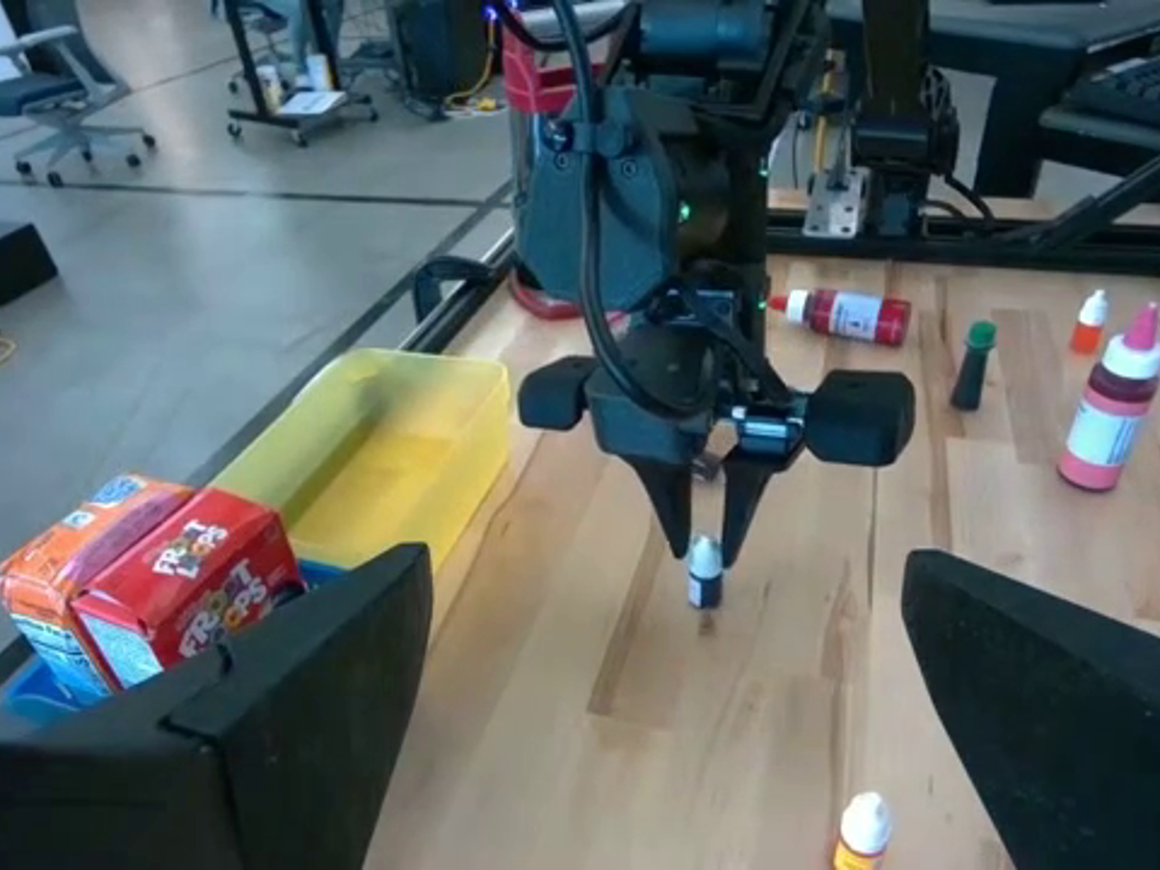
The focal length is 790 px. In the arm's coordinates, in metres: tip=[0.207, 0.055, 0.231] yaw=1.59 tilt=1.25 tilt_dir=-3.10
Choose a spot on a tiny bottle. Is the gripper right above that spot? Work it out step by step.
Tiny bottle: at (1127, 375)
Spot straight below the gripper: below the image
Error right in the image ~ 0.243 m
Error up in the image ~ 0.252 m
Image right, in the arm's axes = (cos(yaw), sin(yaw)) = (cos(1.59), sin(1.59)) = (-0.019, 1.000)
Image up, in the arm's axes = (-sin(yaw), cos(yaw)) = (-1.000, -0.019)
Move = error right * image right + error up * image up = 0.243 * (-0.019, 1.000) + 0.252 * (-1.000, -0.019) = (-0.257, 0.238) m
Target = tip + move = (0.207, 0.055) + (-0.257, 0.238) = (-0.050, 0.293) m
Distance to move = sqrt((-0.257)**2 + 0.238**2) = 0.350 m
Lined up (within 0.02 m)? 0.350 >= 0.02, so no
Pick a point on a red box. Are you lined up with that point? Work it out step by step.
Red box: at (201, 576)
Spot straight below the gripper: below the image
Error right in the image ~ -0.177 m
Error up in the image ~ 0.132 m
Image right, in the arm's axes = (cos(yaw), sin(yaw)) = (cos(1.59), sin(1.59)) = (-0.019, 1.000)
Image up, in the arm's axes = (-sin(yaw), cos(yaw)) = (-1.000, -0.019)
Move = error right * image right + error up * image up = -0.177 * (-0.019, 1.000) + 0.132 * (-1.000, -0.019) = (-0.129, -0.180) m
Target = tip + move = (0.207, 0.055) + (-0.129, -0.180) = (0.078, -0.125) m
Distance to move = sqrt((-0.129)**2 + (-0.180)**2) = 0.221 m
Lined up (within 0.02 m)? 0.221 >= 0.02, so no
